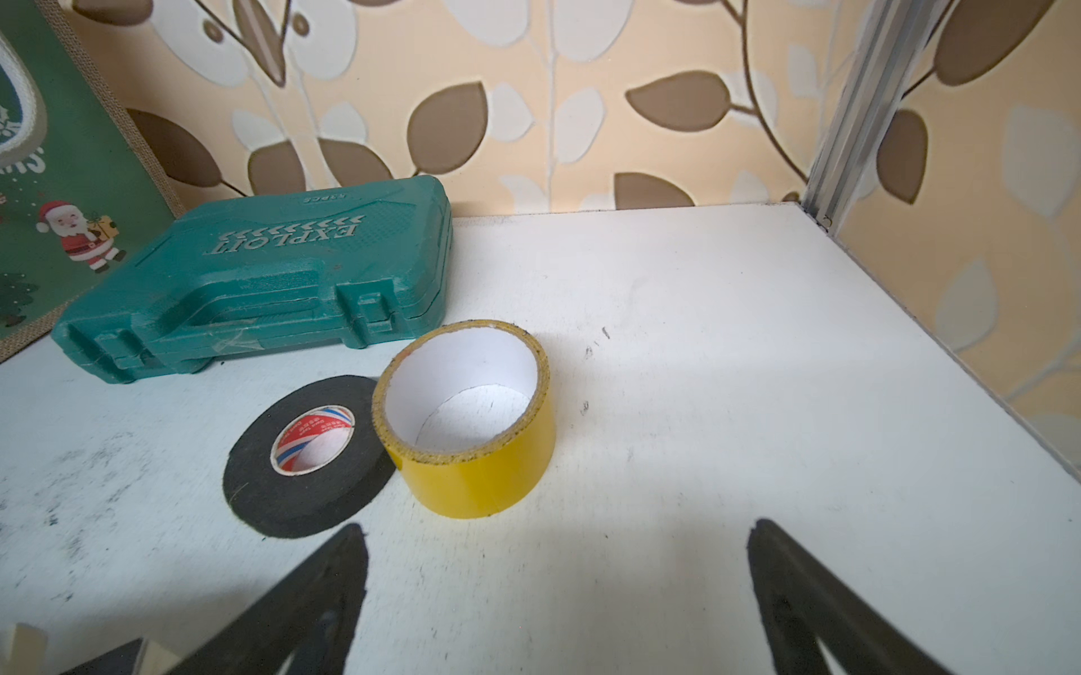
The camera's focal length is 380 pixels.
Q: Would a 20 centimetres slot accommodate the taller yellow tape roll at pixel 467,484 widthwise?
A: yes
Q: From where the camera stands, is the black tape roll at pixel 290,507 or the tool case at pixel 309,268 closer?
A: the black tape roll
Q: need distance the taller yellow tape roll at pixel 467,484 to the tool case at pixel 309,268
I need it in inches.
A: 8.4 inches
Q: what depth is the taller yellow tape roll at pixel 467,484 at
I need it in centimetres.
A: 17.7 centimetres
